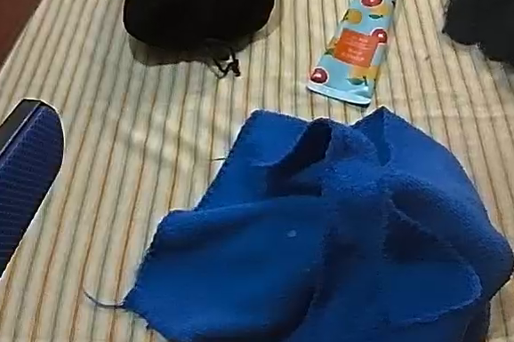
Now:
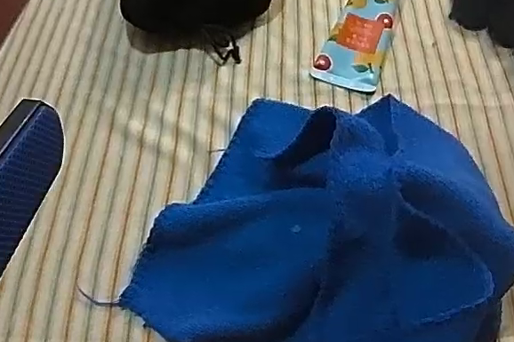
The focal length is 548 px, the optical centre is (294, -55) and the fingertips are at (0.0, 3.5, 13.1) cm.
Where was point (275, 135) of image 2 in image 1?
[272, 145]
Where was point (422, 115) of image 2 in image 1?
[414, 126]
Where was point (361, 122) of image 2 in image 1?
[355, 133]
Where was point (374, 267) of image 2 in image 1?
[367, 270]
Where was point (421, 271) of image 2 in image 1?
[412, 274]
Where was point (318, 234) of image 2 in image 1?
[313, 240]
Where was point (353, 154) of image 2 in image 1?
[347, 163]
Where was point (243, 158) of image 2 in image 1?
[242, 167]
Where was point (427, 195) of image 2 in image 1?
[417, 202]
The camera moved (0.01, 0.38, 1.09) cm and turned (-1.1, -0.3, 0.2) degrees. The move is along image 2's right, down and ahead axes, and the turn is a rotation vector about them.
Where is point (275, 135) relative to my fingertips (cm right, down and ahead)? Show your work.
Same point in image 1: (272, 145)
Lens distortion: small
With the camera's turn undone = (272, 145) rotated by (1.1, 0.3, -0.2) degrees = (276, 133)
Disparity in y = 133 - 135 = -2 px, too small to triangulate
Depth: about 24.9 cm
Right of the camera: about -0.9 cm
Down from the camera: about 9.0 cm
Offset = (right, down, depth) - fingertips = (-0.9, 9.0, 24.9) - (0.0, 3.5, 13.1) = (-0.9, 5.5, 11.8) cm
If I closed now, would that point be between the fingertips? no
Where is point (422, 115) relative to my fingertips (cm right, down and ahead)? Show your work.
Same point in image 1: (414, 126)
Lens distortion: too large to triangulate
Depth: about 27.4 cm
Right of the camera: about 6.8 cm
Down from the camera: about 8.9 cm
Offset = (right, down, depth) - fingertips = (6.8, 8.9, 27.4) - (0.0, 3.5, 13.1) = (6.8, 5.4, 14.3) cm
If I closed now, would that point be between the fingertips? no
